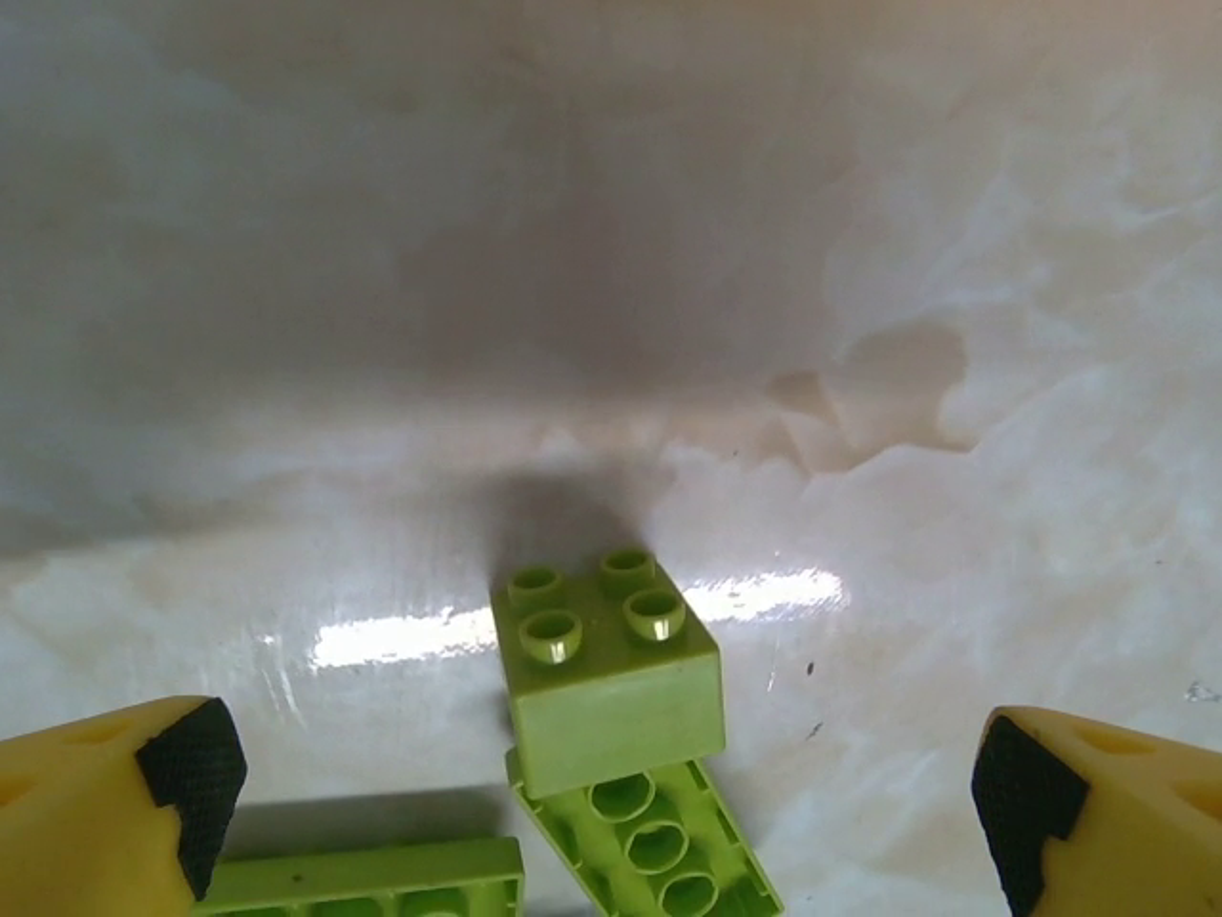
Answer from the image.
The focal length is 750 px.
> In top-left-origin pixel coordinates, is the y of the lime green brick near (652, 841) minus the y of the lime green lego near (613, 667) negative or positive?
Positive
> If objects were handed over in order from the top of the image to the bottom, which of the lime green lego near (613, 667) or the lime green brick near (652, 841) would be handed over first?
The lime green lego
